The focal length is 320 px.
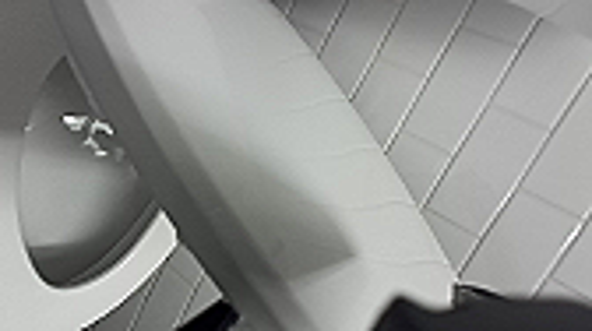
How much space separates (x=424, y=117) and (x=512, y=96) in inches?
4.52

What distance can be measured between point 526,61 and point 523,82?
0.03 m

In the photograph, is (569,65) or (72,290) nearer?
(72,290)

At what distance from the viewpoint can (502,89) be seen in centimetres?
43.6

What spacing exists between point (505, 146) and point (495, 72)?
0.10 metres

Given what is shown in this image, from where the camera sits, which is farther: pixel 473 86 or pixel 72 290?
pixel 473 86

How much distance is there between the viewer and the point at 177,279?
0.56 meters

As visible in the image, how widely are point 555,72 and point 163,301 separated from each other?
69.4 cm

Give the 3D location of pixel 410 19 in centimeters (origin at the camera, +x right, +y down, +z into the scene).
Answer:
(17.9, -23.4, 47.4)

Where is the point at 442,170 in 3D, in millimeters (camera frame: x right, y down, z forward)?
(221, -5, 464)

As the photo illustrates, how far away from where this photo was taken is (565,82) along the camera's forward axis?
410 mm

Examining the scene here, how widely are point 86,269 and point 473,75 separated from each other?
562 millimetres

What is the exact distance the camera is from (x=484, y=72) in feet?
1.45

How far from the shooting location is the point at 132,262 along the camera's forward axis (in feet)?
1.25

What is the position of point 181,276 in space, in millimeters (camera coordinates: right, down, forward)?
(-196, 181, 560)

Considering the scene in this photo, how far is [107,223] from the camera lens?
0.38 meters

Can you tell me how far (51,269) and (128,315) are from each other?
0.996 feet

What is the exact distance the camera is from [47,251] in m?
0.33

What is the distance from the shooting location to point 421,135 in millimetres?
472

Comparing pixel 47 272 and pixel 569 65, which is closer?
pixel 47 272

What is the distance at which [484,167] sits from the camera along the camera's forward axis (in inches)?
17.46
